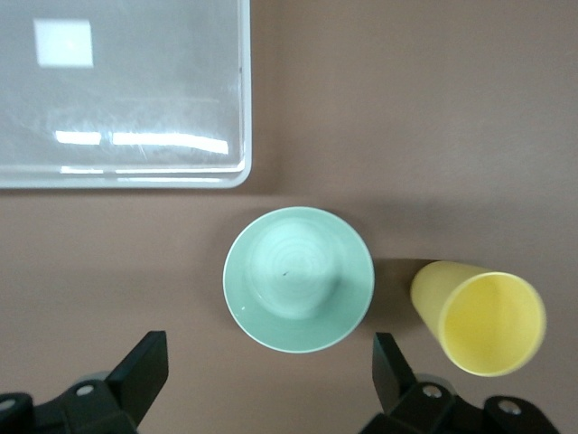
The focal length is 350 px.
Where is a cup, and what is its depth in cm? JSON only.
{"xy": [484, 316], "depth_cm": 30.4}
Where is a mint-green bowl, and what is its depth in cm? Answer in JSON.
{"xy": [300, 278], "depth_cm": 32.2}
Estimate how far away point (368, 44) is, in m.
0.300
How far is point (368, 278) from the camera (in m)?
0.283
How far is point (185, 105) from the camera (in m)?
0.300
